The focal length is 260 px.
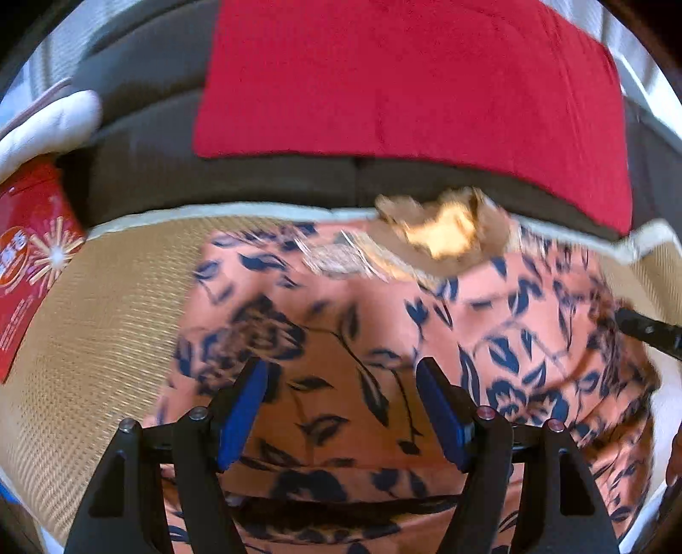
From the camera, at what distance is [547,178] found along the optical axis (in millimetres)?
293

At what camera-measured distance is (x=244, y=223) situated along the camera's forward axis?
0.267 meters

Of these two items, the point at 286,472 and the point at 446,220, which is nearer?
the point at 286,472

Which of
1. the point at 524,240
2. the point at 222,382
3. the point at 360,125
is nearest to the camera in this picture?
the point at 222,382

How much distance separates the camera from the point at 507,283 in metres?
0.180

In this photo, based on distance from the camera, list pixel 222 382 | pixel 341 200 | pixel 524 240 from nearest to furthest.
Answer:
1. pixel 222 382
2. pixel 524 240
3. pixel 341 200

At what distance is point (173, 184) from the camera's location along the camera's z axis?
296 millimetres

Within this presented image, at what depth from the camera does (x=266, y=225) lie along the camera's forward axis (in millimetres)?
265

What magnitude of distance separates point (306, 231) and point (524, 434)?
22.3 cm

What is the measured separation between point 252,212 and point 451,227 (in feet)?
0.747

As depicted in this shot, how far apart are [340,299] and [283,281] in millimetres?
44

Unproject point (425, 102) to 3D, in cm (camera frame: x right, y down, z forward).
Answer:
(11.3, -25.2, 26.7)

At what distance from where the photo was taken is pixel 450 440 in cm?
7.1

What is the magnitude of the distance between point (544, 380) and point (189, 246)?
1.075 feet

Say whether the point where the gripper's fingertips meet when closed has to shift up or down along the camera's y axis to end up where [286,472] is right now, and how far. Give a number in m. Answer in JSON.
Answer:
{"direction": "down", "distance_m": 0.051}

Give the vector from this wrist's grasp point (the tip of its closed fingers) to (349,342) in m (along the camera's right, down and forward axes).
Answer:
(0.006, -0.004, 0.033)

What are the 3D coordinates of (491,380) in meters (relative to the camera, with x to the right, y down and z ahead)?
(0.097, 0.056, 0.142)

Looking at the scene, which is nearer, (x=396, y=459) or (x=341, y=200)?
(x=396, y=459)

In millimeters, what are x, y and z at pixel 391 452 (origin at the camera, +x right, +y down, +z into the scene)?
(26, 80, 114)

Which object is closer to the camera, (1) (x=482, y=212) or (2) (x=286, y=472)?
(2) (x=286, y=472)

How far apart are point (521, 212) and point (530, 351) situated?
0.302 meters

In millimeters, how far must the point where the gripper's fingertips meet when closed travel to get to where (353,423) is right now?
35

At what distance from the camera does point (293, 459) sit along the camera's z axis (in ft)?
0.359

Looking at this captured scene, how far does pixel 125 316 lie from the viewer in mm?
179

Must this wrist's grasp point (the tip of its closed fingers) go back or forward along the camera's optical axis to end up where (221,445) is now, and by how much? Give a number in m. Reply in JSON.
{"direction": "back", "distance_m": 0.068}

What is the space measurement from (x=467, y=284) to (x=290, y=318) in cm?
13.9

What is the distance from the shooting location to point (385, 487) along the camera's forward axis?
0.321 ft
